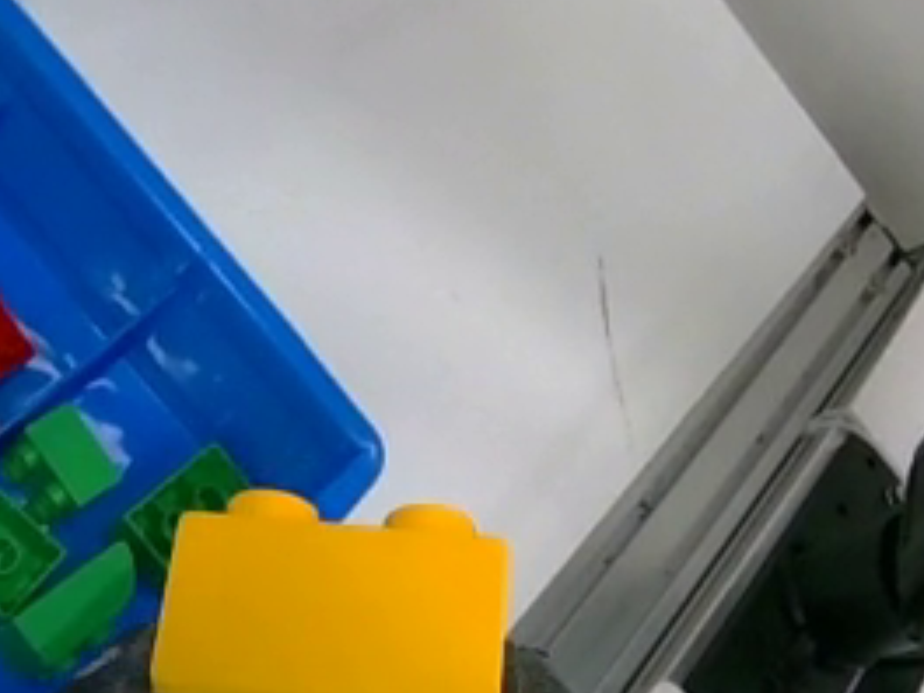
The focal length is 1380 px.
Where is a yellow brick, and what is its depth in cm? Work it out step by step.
Position in the image: (330, 645)
Endpoints: (157, 637), (502, 667)
Size in the image = √((502 − 157)² + (667 − 637)²) = 346 px
Real size ≈ 3.1 cm
Depth = focal length × real size ÷ size in the image = 1380 × 3.1 ÷ 346 = 12.4 cm
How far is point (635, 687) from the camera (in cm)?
60.8
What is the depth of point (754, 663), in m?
0.63
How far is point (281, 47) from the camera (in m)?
0.60
